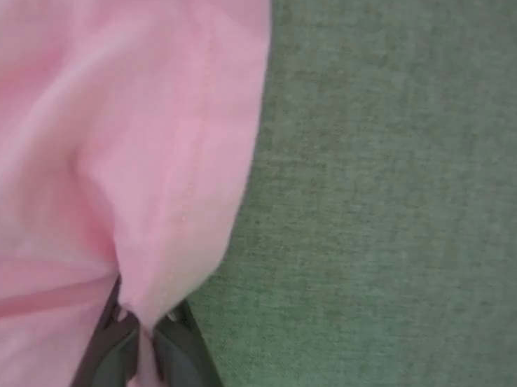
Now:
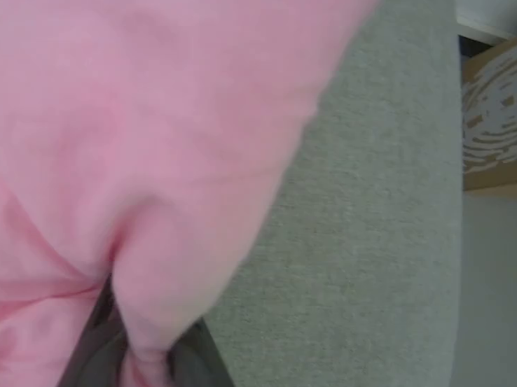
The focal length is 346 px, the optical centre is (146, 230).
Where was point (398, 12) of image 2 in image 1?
out of view
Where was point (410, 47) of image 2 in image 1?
out of view
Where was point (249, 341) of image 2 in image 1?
out of view
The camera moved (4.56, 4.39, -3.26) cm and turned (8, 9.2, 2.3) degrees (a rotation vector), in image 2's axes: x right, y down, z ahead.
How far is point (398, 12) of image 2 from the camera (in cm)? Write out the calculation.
Match in image 1: out of view, so can't triangulate
Estimated depth ≈ 17.5 cm
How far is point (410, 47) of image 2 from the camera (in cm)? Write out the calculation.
Match in image 1: out of view, so can't triangulate
Estimated depth ≈ 17.6 cm
